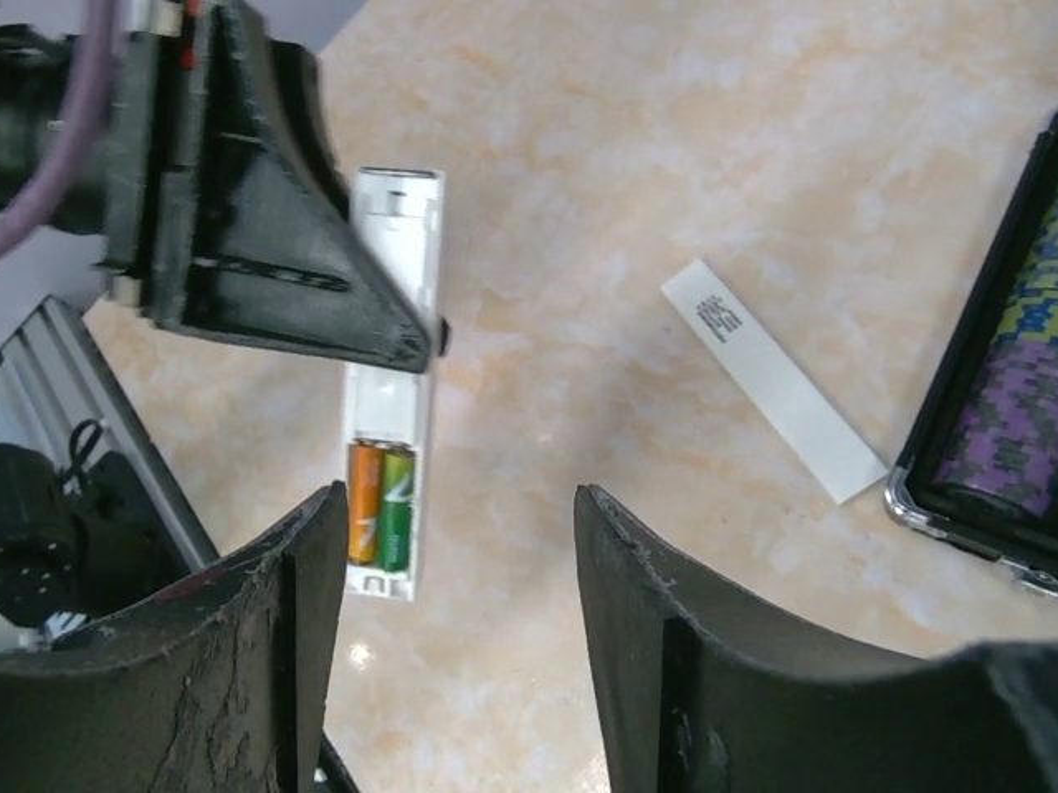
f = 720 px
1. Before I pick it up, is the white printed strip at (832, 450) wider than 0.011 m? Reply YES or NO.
YES
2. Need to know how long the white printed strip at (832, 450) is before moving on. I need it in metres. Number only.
0.149
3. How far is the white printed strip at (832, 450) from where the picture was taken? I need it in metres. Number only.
0.344
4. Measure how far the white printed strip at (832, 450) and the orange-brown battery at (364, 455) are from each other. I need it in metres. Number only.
0.231
